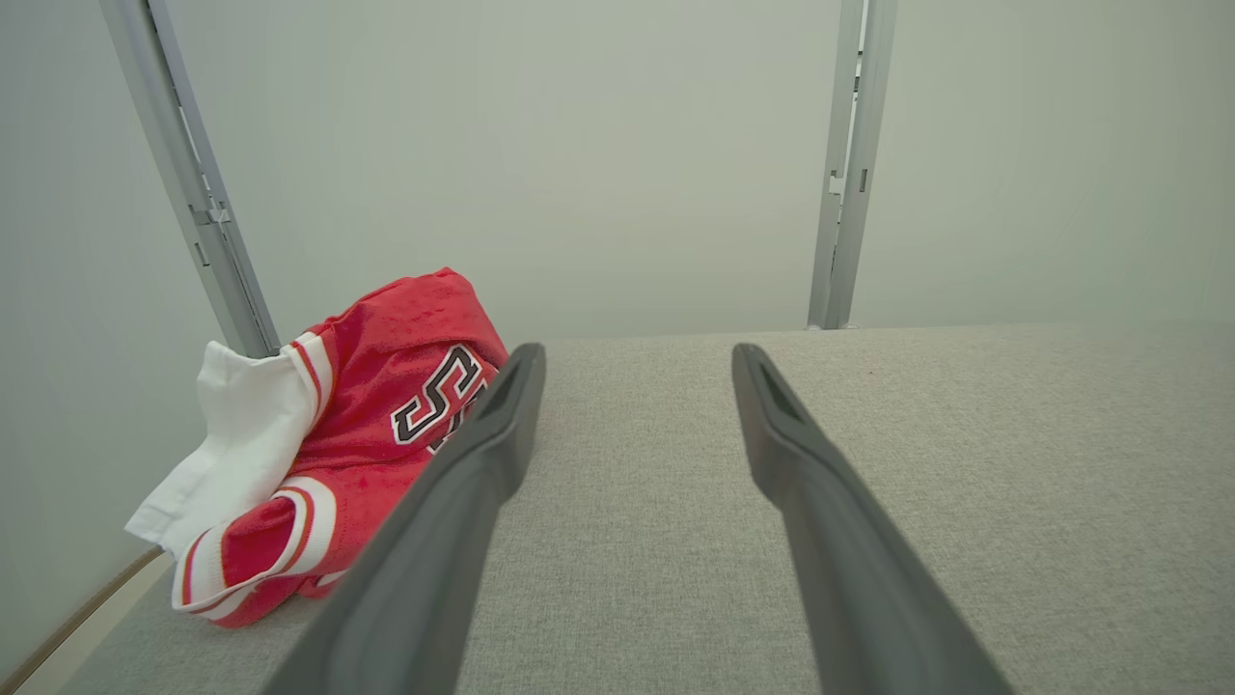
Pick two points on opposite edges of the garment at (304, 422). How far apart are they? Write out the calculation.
Physical size: about 19.9 cm
Endpoints: (171, 597), (416, 277)
Apparent size = sqrt((416 - 171)^2 + (597 - 277)^2) = 403 px
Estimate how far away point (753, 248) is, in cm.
76.8
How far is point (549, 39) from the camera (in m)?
0.653
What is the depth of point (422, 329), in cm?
26.6
